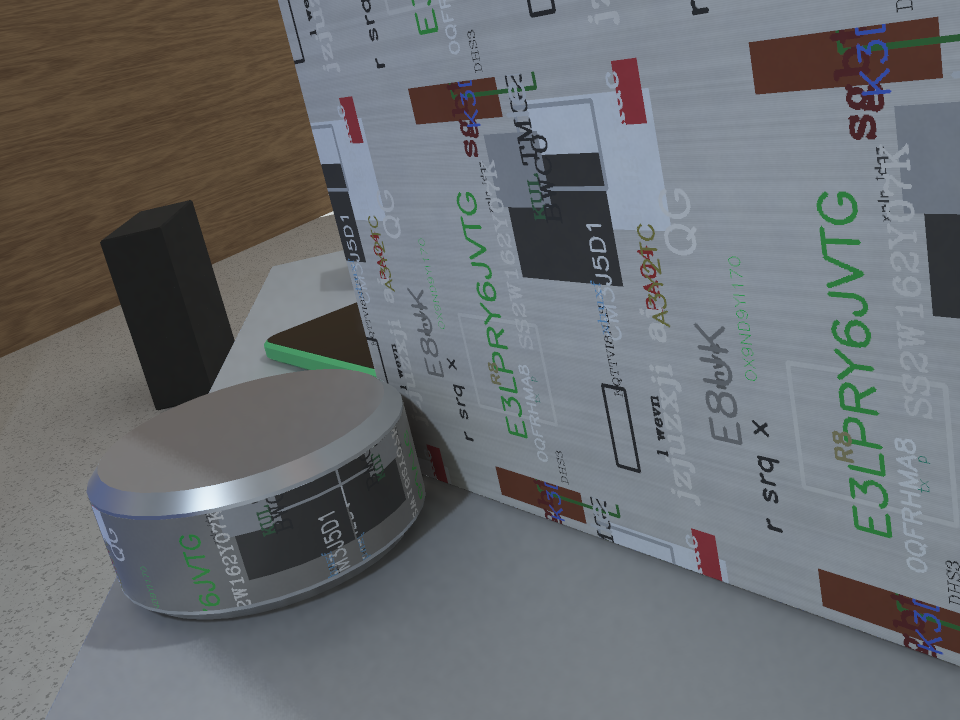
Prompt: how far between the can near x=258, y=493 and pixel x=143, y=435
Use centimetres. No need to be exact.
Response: The distance of the can near x=258, y=493 from pixel x=143, y=435 is about 6 centimetres.

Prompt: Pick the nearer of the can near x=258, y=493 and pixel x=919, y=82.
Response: Comparing the can near x=258, y=493 and pixel x=919, y=82, the smaller distance from the camera belongs to pixel x=919, y=82.

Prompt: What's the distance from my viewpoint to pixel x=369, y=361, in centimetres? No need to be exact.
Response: From the lens, pixel x=369, y=361 is about 41 centimetres away.

